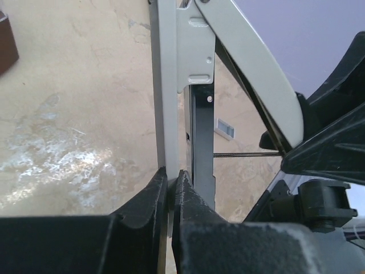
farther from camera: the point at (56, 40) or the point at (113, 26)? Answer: point at (113, 26)
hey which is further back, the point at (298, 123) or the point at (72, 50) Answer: point at (72, 50)
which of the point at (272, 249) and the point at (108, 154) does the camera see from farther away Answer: point at (108, 154)
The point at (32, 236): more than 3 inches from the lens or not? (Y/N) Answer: N.
